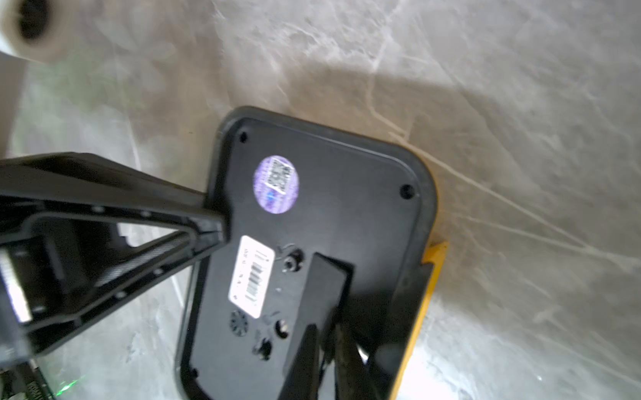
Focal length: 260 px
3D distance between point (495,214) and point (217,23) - 0.193 meters
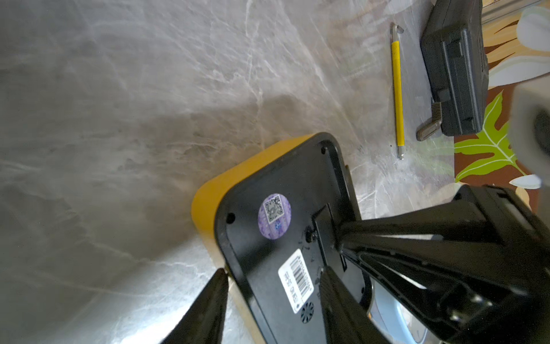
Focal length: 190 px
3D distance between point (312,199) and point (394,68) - 0.269 meters
